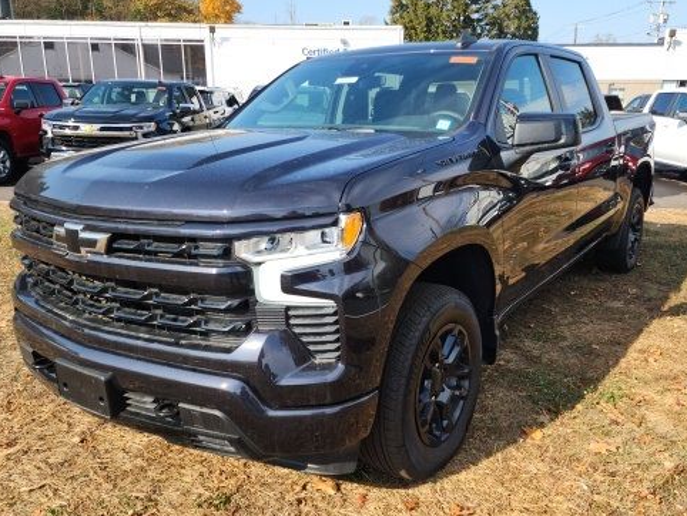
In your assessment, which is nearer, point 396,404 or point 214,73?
point 396,404

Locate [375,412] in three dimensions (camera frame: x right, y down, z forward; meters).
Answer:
(0.12, 0.56, 2.35)

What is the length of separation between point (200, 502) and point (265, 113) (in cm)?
215

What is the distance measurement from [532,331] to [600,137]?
1.49 metres

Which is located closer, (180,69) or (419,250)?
(419,250)

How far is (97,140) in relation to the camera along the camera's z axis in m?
10.3

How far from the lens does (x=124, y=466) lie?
3.01 metres

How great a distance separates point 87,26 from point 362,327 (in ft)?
121

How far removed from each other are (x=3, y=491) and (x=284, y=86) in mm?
2596

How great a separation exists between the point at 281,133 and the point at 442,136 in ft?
2.67

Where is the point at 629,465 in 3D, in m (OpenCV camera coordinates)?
(1.30, 0.94, 2.90)

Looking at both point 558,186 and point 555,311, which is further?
point 555,311

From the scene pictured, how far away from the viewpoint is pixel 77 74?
116 ft

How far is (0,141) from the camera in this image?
11603 millimetres

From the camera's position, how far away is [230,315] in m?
2.16

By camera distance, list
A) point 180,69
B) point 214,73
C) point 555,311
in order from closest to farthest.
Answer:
point 555,311
point 214,73
point 180,69

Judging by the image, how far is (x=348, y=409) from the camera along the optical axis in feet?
7.22

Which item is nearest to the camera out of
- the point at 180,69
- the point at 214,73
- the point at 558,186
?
the point at 558,186

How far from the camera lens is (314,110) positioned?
3641 mm

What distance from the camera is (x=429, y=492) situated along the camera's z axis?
2.74 m

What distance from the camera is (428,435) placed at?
8.85ft

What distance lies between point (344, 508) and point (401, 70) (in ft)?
7.49

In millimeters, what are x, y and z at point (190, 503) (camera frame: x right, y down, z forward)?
(-628, 1012, 2732)
